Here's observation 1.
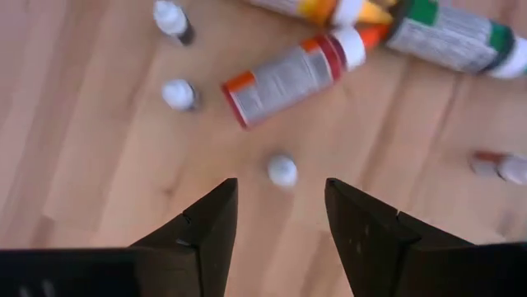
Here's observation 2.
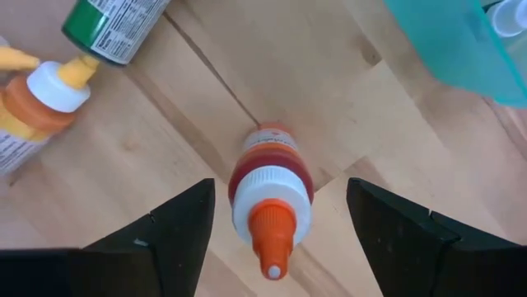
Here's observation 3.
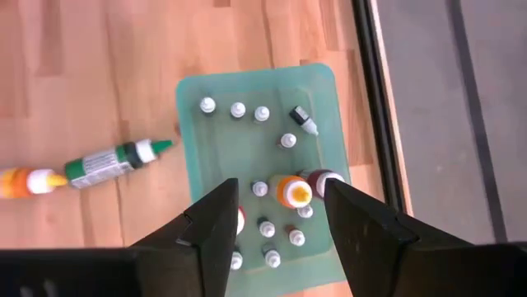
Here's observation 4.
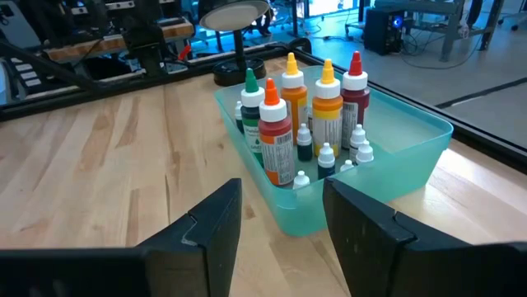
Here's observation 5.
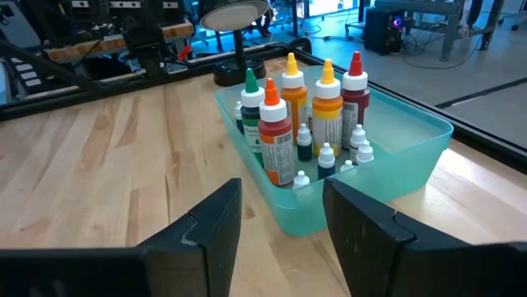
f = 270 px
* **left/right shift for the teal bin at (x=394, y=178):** 0.112 m right.
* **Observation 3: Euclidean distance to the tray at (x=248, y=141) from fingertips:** 0.260 m.
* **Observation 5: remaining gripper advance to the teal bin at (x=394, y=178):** 0.128 m.
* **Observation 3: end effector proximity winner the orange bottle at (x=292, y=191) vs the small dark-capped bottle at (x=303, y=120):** The orange bottle.
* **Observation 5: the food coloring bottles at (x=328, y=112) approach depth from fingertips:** 0.201 m.
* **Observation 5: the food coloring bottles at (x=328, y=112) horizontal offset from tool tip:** 0.062 m right.
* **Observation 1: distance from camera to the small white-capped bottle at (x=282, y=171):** 0.201 m.
